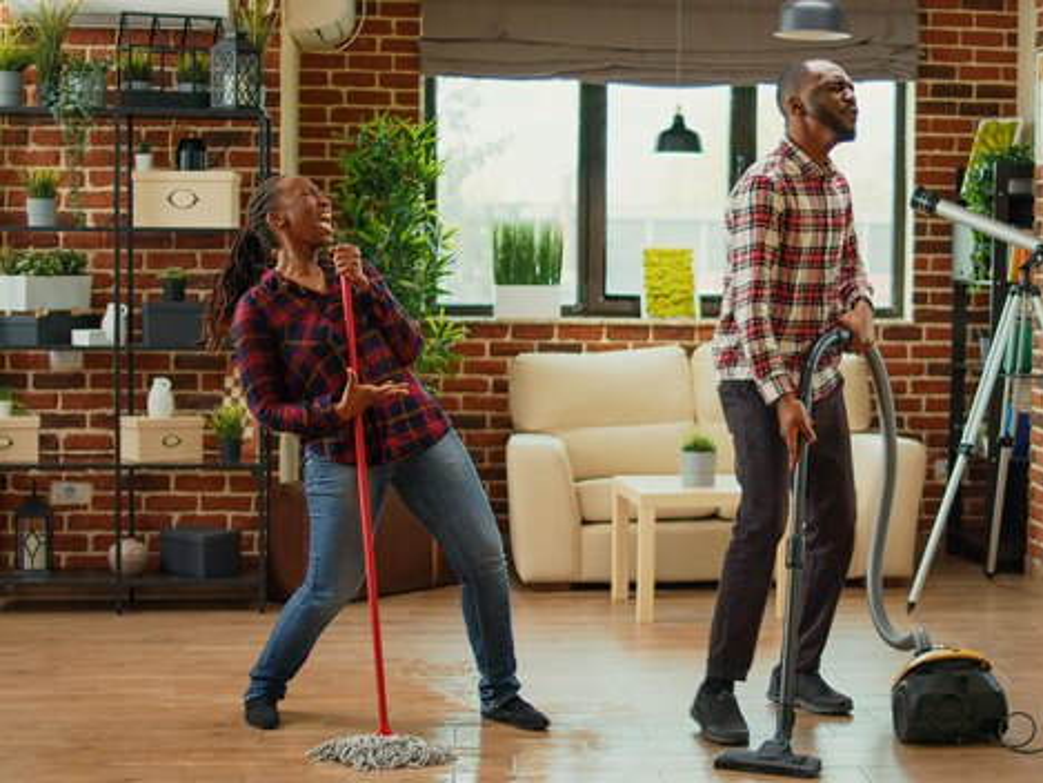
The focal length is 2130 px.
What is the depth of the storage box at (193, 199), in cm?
759.0
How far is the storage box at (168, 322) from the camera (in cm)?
761.3
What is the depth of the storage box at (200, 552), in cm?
773.8
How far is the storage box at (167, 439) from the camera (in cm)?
765.2
